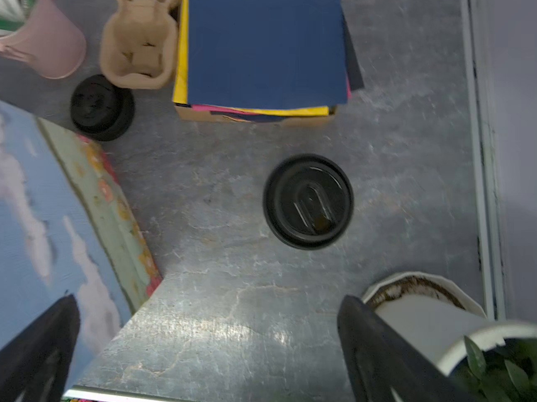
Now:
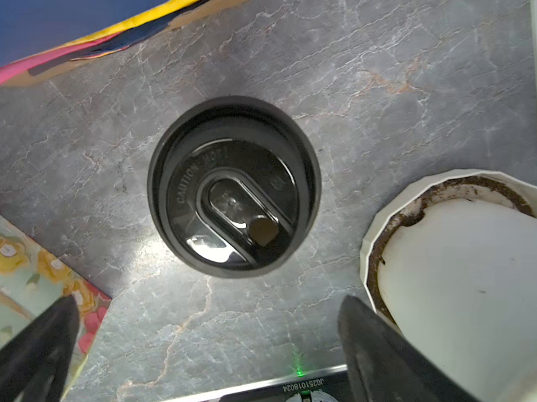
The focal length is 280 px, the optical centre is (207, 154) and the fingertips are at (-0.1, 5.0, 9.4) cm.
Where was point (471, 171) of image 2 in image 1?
[436, 276]
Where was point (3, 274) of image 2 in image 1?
[120, 217]
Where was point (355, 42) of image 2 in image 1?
[374, 171]
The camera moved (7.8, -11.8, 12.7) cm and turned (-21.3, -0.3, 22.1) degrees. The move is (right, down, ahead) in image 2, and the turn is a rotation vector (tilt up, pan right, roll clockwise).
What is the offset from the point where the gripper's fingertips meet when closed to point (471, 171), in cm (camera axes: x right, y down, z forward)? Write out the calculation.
Match in image 1: (436, 276)
Lens distortion: small, but non-square pixels can throw off triangulation
Depth by eye ≈ 23.0 cm
Right of the camera = (x - centre x) * depth / focal length = (471 - 207) * 23.0 / 280 = 21.7 cm
Down from the camera = (y - centre y) * depth / focal length = (171 - 154) * 23.0 / 280 = 1.4 cm
Offset = (right, down, depth) - fingertips = (21.7, 1.4, 23.0) - (-0.1, 5.0, 9.4) = (21.8, -3.6, 13.6) cm
Would the fingertips close on that exact spot? no
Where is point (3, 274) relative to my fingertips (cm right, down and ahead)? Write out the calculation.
Match in image 1: (120, 217)
Lens distortion: small
Corrected for the turn = (120, 217) rotated by (21.3, 0.3, -22.1) degrees = (134, 141)
Parallax in y = 141 - 274 = -133 px
Pixels from centre = 141 - 154 = -13 px
Depth = (focal length * move down - pixels from centre * move ahead) / parallax = (280 * (-11.8) - (-13) * 12.7) / (-133) = (-3304 - (-165.1)) / (-133) = -3138.9 / (-133) = 23.6 cm
Right of the camera ≈ -17.2 cm
Down from the camera ≈ 9.5 cm
Offset = (right, down, depth) - fingertips = (-17.2, 9.5, 23.6) - (-0.1, 5.0, 9.4) = (-17.1, 4.5, 14.2) cm
Would the fingertips close on that exact spot? no
